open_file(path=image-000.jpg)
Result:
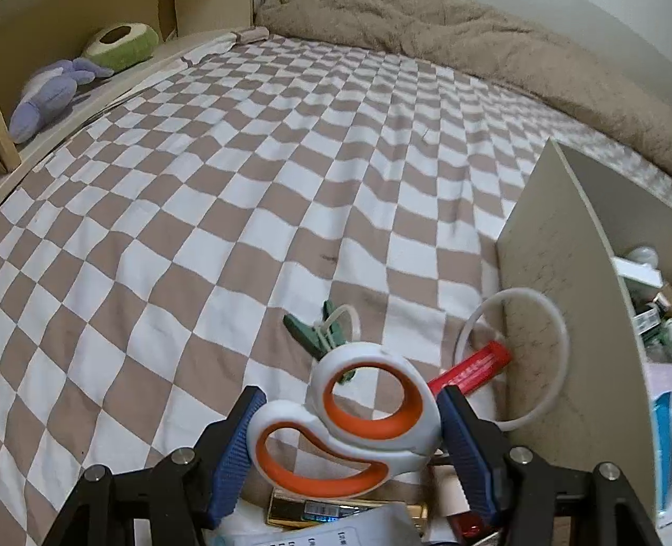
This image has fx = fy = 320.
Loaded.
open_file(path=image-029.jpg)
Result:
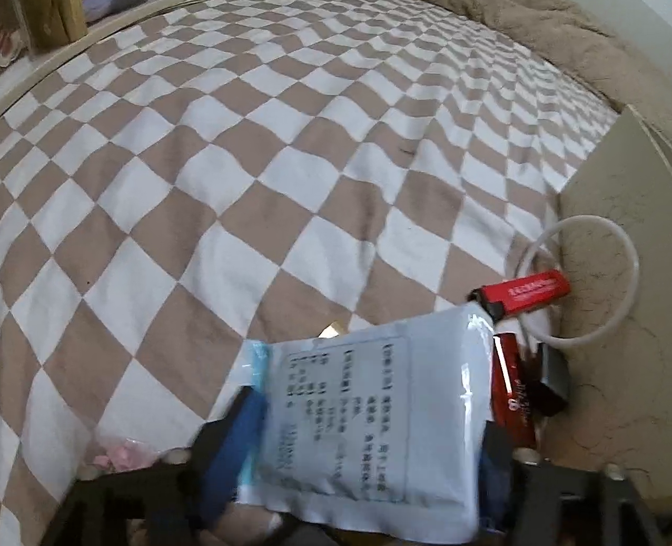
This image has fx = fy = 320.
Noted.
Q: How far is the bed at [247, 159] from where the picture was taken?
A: 17.3 centimeters
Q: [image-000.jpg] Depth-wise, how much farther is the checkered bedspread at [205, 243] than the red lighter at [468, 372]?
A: 4.8 centimeters
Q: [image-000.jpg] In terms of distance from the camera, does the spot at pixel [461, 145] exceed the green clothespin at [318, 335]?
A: yes
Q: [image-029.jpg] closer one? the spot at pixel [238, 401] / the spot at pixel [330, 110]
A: the spot at pixel [238, 401]
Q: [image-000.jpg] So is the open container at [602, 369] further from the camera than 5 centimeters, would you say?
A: yes
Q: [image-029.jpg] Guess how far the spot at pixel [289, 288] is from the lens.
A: 14.0 centimeters
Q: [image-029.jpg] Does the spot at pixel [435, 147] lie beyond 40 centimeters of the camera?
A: no
